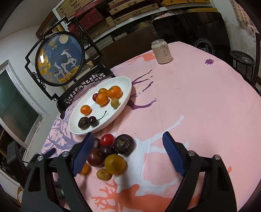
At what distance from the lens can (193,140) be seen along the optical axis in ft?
0.425

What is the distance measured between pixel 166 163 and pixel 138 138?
0.077 meters

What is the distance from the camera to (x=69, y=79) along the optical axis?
0.470m

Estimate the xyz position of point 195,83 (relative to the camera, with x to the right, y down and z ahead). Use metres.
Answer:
(0.162, -0.057, 0.201)

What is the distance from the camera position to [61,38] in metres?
0.340

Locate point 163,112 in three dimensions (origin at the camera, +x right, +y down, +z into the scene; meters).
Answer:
(0.072, 0.012, 0.202)

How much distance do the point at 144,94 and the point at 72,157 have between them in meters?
0.237

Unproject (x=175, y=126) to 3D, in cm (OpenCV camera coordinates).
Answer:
(8.5, 3.5, 16.5)

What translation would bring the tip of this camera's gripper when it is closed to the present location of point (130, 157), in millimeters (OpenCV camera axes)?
(2, 56, 38)

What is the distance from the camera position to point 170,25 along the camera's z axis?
2.269 ft

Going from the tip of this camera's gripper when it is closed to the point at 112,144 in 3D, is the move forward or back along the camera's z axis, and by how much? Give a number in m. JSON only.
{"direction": "forward", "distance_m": 0.063}

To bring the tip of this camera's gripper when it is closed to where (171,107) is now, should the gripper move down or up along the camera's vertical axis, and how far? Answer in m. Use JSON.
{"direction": "up", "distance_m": 0.035}

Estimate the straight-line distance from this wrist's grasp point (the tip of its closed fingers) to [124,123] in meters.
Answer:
0.106

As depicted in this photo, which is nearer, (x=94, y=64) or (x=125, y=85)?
(x=125, y=85)

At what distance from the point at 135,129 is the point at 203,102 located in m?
0.154

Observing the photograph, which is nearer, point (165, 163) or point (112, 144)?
point (165, 163)

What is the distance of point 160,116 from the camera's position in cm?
20.0

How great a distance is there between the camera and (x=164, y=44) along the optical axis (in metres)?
0.298

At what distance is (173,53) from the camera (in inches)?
14.90

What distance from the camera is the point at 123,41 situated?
968 millimetres

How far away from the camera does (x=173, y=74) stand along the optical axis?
0.271m

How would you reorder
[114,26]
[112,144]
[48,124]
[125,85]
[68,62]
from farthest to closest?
1. [48,124]
2. [114,26]
3. [68,62]
4. [125,85]
5. [112,144]

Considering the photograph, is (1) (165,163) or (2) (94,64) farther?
(2) (94,64)

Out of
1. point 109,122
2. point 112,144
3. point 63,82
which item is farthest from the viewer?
point 63,82

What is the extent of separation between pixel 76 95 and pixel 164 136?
0.586 meters

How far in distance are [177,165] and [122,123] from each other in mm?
180

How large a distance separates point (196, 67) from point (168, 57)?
12.5cm
